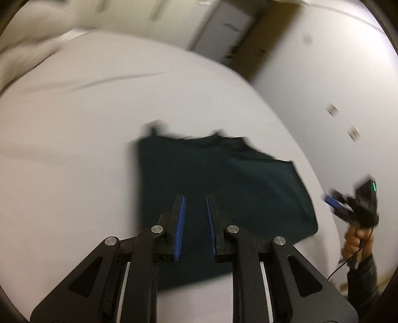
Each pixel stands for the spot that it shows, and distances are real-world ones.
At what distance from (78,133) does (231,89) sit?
791mm

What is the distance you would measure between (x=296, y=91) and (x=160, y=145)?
6.113 ft

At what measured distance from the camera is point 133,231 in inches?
6.92

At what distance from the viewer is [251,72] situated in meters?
2.038

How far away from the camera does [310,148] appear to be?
125.1 cm

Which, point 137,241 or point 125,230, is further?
point 125,230

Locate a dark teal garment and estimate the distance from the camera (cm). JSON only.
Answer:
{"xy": [224, 193], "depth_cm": 26.6}

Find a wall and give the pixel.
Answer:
[336,75]

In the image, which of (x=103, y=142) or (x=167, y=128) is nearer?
(x=103, y=142)

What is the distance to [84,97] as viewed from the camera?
0.914 ft

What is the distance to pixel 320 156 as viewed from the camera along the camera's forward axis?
1.147 metres

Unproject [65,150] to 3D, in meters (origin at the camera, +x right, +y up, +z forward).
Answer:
(-0.222, 0.019, 0.190)

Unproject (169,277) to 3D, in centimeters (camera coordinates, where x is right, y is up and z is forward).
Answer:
(-3.2, -14.0, 14.5)

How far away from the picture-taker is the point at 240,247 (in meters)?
0.064

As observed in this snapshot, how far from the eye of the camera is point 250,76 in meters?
2.091

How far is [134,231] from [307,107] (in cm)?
183.7

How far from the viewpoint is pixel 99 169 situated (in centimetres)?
20.5

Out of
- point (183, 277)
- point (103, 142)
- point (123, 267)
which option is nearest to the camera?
point (123, 267)

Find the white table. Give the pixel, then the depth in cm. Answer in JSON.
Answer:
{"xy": [75, 149], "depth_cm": 20.0}

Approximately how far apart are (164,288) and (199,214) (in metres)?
0.119
